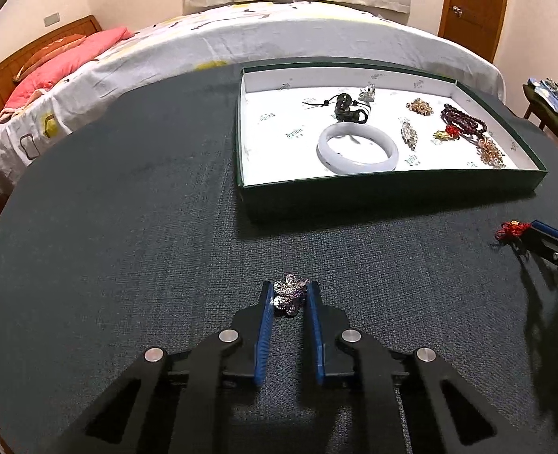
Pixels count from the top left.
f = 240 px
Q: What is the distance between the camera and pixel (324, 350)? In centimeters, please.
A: 7.1 centimetres
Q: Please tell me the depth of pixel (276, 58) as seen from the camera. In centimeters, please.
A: 43.3 centimetres
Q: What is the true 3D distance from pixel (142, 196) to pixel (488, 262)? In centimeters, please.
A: 27.7 centimetres
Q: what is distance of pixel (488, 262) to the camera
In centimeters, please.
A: 12.8 centimetres
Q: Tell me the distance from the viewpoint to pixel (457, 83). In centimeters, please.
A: 25.4 centimetres
